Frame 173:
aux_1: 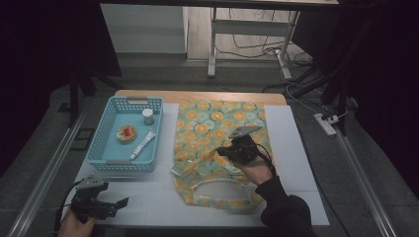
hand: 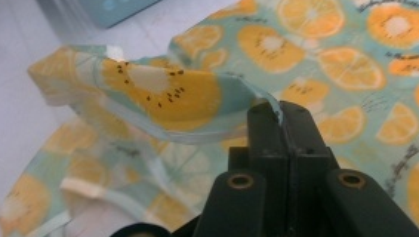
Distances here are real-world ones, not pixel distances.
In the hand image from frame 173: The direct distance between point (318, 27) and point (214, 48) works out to 8.2 cm.
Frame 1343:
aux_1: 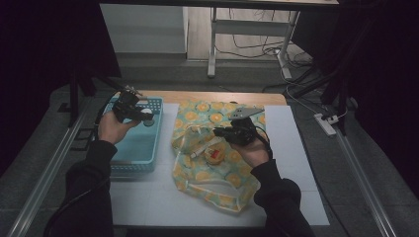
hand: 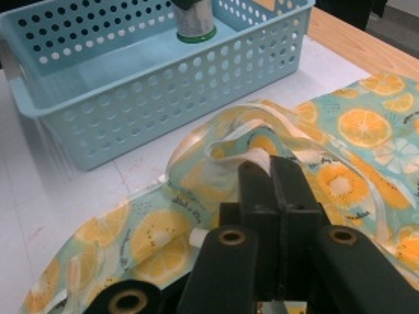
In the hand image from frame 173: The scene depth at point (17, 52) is 29.7 cm.
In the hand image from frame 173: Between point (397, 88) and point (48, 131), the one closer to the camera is point (397, 88).
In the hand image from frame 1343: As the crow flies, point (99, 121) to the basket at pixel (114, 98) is 2.5 cm.
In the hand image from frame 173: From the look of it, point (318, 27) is 23.6 cm from the camera.
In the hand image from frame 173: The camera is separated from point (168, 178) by 19.5 cm.
